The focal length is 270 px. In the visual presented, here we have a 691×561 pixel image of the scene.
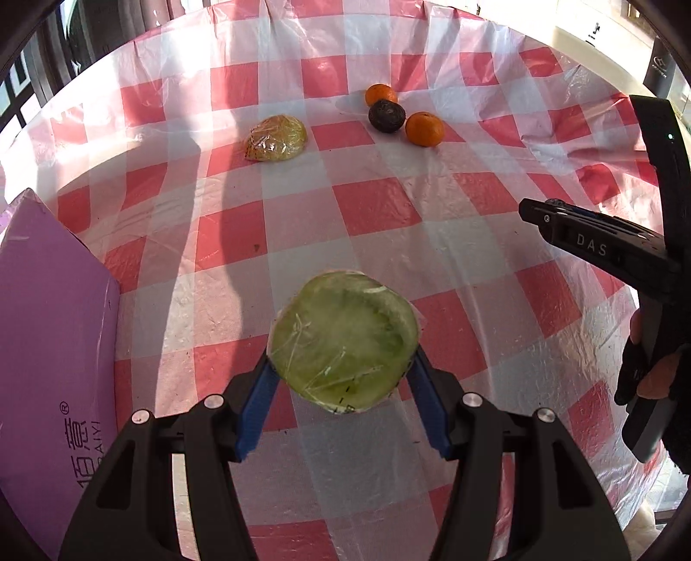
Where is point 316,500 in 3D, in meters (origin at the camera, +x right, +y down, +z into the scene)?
(-0.014, 0.113, 0.105)

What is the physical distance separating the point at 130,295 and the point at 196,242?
72 millimetres

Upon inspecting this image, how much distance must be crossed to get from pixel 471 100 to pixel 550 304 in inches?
11.75

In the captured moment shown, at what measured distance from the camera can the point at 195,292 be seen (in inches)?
6.38

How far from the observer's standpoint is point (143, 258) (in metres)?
0.18

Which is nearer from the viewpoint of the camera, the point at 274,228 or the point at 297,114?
the point at 274,228

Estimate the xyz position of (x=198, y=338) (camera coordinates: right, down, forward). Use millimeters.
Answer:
(-91, 34, 147)

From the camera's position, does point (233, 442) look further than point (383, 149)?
No

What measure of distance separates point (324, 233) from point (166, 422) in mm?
151

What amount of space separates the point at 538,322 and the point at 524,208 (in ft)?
0.29

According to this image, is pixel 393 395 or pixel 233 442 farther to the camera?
pixel 393 395

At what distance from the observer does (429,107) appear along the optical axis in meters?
0.28

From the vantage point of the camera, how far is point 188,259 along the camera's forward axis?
0.17 metres

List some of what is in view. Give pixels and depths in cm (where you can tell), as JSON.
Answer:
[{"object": "red-and-white checked plastic tablecloth", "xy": [389, 207], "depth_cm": 19.7}, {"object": "purple box", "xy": [48, 345]}]

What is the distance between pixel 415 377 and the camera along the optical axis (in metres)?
0.10

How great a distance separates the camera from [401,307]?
11.4 cm

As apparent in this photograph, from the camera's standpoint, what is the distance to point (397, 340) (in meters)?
0.11

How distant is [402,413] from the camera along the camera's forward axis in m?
0.13
